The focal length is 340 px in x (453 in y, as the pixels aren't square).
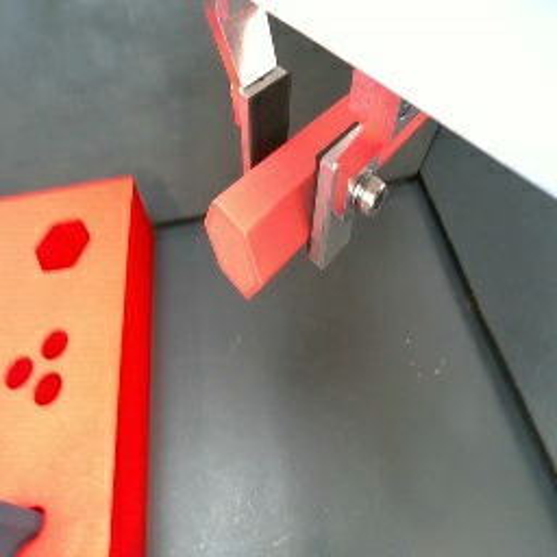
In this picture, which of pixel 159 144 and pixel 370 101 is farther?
pixel 159 144

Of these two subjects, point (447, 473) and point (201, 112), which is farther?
point (201, 112)

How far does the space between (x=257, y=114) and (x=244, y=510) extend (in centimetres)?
16.4

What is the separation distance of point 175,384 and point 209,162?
0.135m

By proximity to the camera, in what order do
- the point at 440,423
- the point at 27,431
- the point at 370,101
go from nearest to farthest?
the point at 370,101 < the point at 27,431 < the point at 440,423

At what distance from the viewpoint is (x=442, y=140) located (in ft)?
0.946

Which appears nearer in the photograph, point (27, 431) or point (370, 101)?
point (370, 101)

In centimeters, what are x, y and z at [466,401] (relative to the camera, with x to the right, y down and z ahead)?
(12.8, 5.9, 22.1)

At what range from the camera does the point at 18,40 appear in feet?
0.822

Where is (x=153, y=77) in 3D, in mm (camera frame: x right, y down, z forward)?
(-92, -119, 264)

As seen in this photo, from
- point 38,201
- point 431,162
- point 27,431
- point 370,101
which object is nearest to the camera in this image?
point 370,101

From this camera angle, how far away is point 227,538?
0.633 feet

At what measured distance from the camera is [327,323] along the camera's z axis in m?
0.249

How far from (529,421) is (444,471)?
61 millimetres

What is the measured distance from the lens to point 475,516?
0.194 meters

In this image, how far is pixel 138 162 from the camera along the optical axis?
274 millimetres

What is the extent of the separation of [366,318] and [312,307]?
0.131 ft

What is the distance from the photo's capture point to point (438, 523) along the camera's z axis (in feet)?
0.633

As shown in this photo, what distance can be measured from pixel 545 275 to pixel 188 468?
0.244m

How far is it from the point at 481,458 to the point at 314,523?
10.7cm

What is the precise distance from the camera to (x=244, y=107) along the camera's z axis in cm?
13.8

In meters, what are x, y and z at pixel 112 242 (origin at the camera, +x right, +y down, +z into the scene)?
(-0.105, -0.019, 0.223)

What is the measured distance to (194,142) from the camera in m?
0.276
